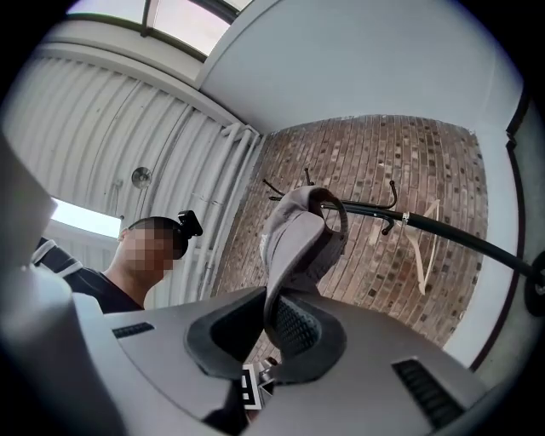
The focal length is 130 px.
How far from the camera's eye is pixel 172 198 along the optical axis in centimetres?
137.2

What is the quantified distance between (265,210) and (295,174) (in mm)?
469

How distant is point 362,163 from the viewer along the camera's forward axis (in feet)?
2.55

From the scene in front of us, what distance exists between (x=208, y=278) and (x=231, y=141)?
1790mm

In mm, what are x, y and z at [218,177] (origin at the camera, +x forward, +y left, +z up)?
(1496, 665, 539)

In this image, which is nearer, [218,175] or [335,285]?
[335,285]

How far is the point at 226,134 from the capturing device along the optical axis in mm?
1520

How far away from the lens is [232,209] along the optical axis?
64.10 inches

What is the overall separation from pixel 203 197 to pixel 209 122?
1094 millimetres

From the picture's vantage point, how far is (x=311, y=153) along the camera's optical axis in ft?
3.61

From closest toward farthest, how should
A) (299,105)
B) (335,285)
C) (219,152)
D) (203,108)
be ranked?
(335,285)
(299,105)
(203,108)
(219,152)

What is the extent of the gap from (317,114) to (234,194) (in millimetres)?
1321

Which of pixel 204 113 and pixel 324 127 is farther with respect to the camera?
pixel 204 113

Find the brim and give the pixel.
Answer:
(294, 248)

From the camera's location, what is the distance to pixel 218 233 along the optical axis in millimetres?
1565

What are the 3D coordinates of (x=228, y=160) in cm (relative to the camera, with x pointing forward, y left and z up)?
(160.1, 58.2, 81.6)

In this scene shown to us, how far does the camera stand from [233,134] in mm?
1314

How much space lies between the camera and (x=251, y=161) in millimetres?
1683
